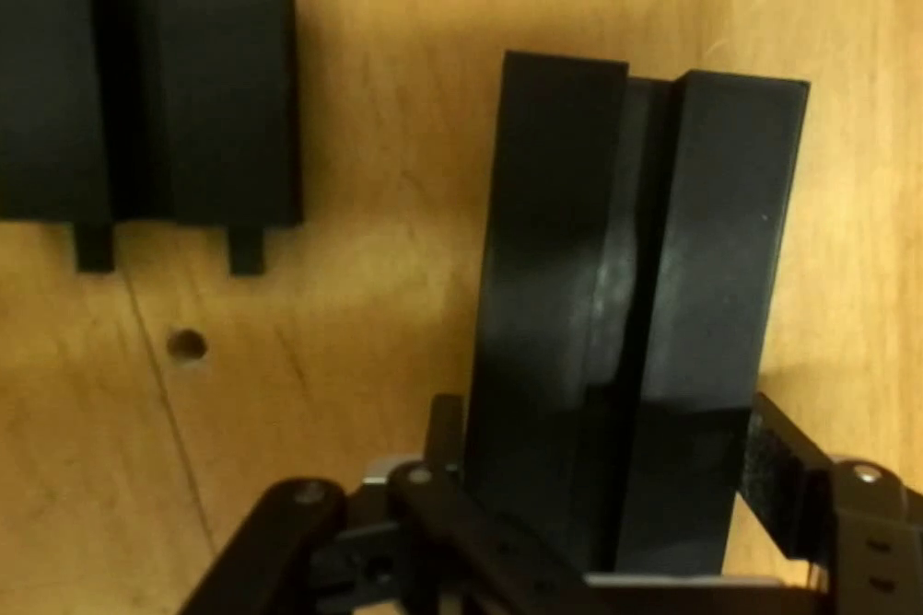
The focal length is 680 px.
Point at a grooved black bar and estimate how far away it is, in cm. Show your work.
Pixel: (740, 109)
Edge pixels: (651, 318), (764, 332)
Apparent size = √((764 − 651)² + (332 − 318)²) = 114 px
Actual size ≈ 2.6 cm
Depth = focal length × actual size / apparent size = 680 × 2.6 / 114 = 15.5 cm
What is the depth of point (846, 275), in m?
0.173
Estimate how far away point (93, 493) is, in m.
0.176
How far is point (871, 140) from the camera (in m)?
0.166
